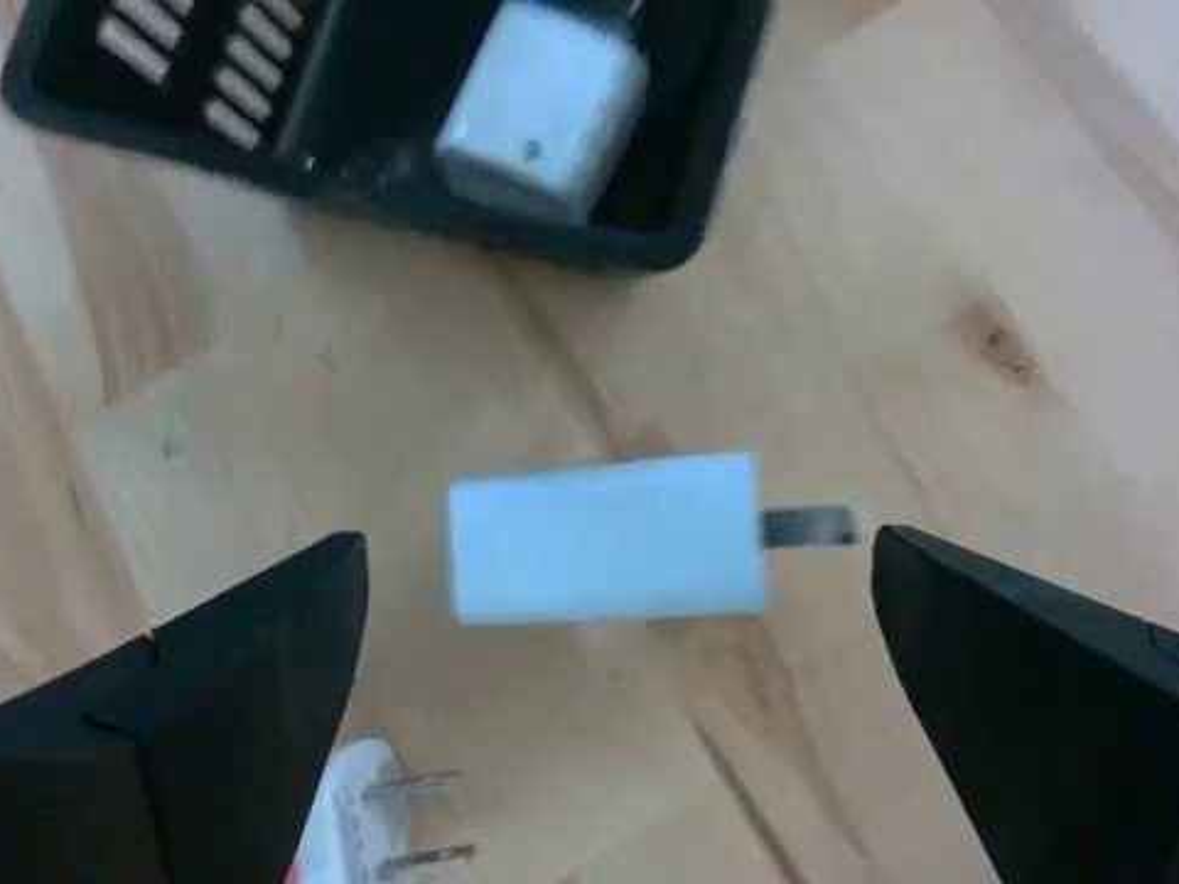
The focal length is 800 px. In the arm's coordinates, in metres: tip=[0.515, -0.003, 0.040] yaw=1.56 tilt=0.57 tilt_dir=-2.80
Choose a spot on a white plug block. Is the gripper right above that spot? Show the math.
White plug block: pixel (605, 534)
Going straight down, the gripper lands at: (645, 571)
Gap right in the image ≈ -0.005 m
Gap up in the image ≈ 0.005 m
Image right, in the arm's axes = (cos(yaw), sin(yaw)) = (cos(1.56), sin(1.56)) = (0.011, 1.000)
Image up, in the arm's axes = (-sin(yaw), cos(yaw)) = (-1.000, 0.011)
Move = gap right × image right + gap up × image up = -0.005 × (0.011, 1.000) + 0.005 × (-1.000, 0.011) = (-0.005, -0.005) m
New position = tip + move = (0.515, -0.003) + (-0.005, -0.005) = (0.510, -0.008) m
Distance to move = √((-0.005)² + (-0.005)²) = 0.007 m
Lined up (within 0.02 m)? 0.007 < 0.02, so yes
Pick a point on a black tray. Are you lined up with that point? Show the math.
Black tray: pixel (222, 89)
Going straight down, the gripper lands at: (645, 571)
Gap right in the image ≈ -0.081 m
Gap up in the image ≈ 0.091 m
Image right, in the arm's axes = (cos(yaw), sin(yaw)) = (cos(1.56), sin(1.56)) = (0.011, 1.000)
Image up, in the arm's axes = (-sin(yaw), cos(yaw)) = (-1.000, 0.011)
Move = gap right × image right + gap up × image up = -0.081 × (0.011, 1.000) + 0.091 × (-1.000, 0.011) = (-0.092, -0.080) m
New position = tip + move = (0.515, -0.003) + (-0.092, -0.080) = (0.423, -0.083) m
Distance to move = √((-0.092)² + (-0.080)²) = 0.122 m
Lined up (within 0.02 m)? 0.122 ≥ 0.02, so no
